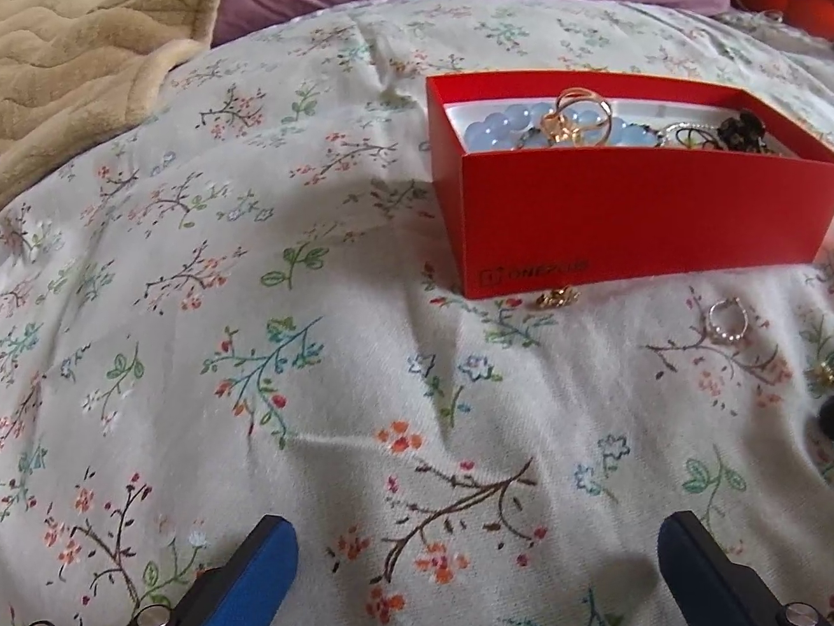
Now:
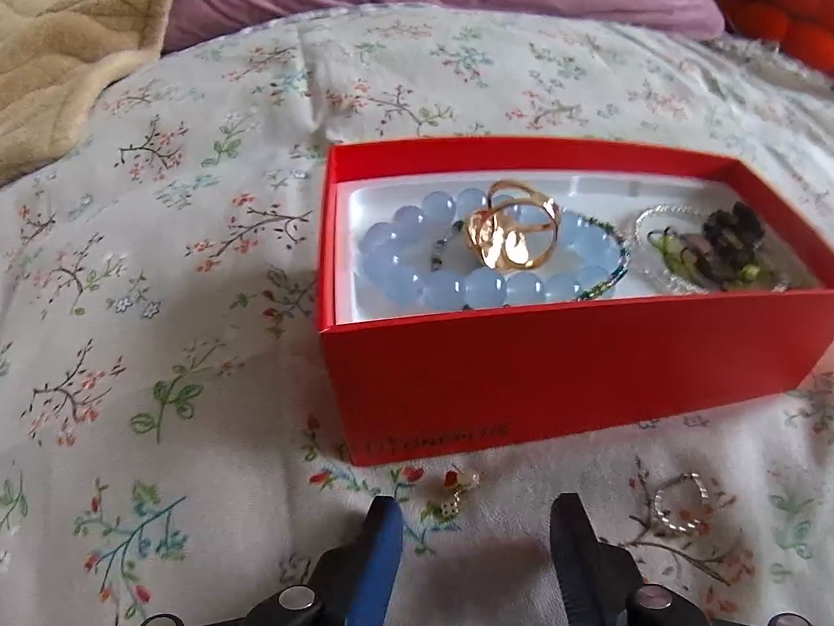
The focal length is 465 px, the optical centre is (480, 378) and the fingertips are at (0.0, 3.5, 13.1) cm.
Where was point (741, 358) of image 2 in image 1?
[760, 215]
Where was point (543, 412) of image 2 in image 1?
[616, 245]
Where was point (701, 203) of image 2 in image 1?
[715, 121]
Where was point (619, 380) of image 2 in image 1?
[671, 221]
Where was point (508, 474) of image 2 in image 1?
[591, 295]
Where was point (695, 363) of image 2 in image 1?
[725, 213]
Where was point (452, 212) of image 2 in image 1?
[528, 119]
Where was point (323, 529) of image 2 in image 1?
[444, 334]
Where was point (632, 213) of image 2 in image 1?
[661, 126]
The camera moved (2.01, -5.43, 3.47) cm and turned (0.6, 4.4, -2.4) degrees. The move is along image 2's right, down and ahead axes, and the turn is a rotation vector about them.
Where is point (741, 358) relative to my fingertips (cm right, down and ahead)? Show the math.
In image 1: (760, 215)
Lens distortion: too large to triangulate
Depth ≈ 13.2 cm
Right of the camera ≈ 8.3 cm
Down from the camera ≈ -0.6 cm
Offset = (right, down, depth) - fingertips = (8.3, -0.6, 13.2) - (0.0, 3.5, 13.1) = (8.3, -4.1, 0.1) cm
Between the fingers? no
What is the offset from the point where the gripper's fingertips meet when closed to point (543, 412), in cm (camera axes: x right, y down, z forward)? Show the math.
In image 1: (616, 245)
Lens distortion: small
Corrected for the turn = (616, 245) rotated by (-0.6, -4.4, 2.4) degrees = (583, 258)
Parallax in y = 258 - 412 = -154 px
Pixels from centre = 258 - 378 = -120 px
Depth = (focal length * move down - pixels from centre * move ahead) / parallax = (465 * (-5.43) - (-120) * 3.47) / (-154) = (-2524.95 - (-416.4)) / (-154) = -2108.55 / (-154) = 13.7 cm
Right of the camera = (x - centre x) * depth / focal length = (543 - 480) * 13.7 / 465 = 1.9 cm
Down from the camera = (y - centre y) * depth / focal length = (412 - 378) * 13.7 / 465 = 1.0 cm
Offset = (right, down, depth) - fingertips = (1.9, 1.0, 13.7) - (0.0, 3.5, 13.1) = (1.9, -2.5, 0.6) cm
Between the fingers? no
